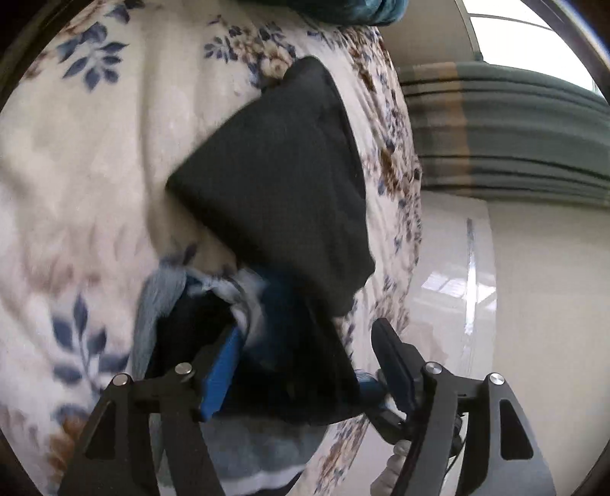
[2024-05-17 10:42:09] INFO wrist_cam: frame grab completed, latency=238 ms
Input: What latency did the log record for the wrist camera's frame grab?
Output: 238 ms
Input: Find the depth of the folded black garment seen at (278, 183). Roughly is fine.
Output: 200 mm.
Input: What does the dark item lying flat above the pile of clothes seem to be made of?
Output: It seems to be made of soft fabric.
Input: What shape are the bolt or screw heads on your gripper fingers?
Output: They are round.
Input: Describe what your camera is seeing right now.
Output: Your two black gripper fingers are over a bed with a flower-patterned cover, where a dark folded cloth lies beside a heap of black, blue and grey clothes, with a shiny pale floor off to the right.
